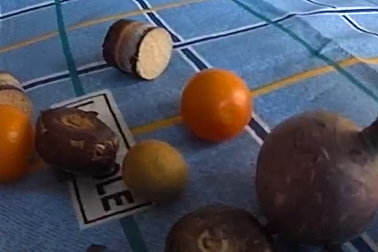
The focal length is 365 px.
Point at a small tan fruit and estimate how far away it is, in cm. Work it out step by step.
Location: (154, 170)
Edge pixels: (121, 171), (188, 171)
Apparent span = 188 - 121 = 67 px
True span: about 2.6 cm
Distance from the camera = focal length * true span / apparent span = 365 * 2.6 / 67 = 14.2 cm
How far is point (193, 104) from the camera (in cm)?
16.3
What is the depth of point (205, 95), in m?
0.162
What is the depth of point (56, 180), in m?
0.157
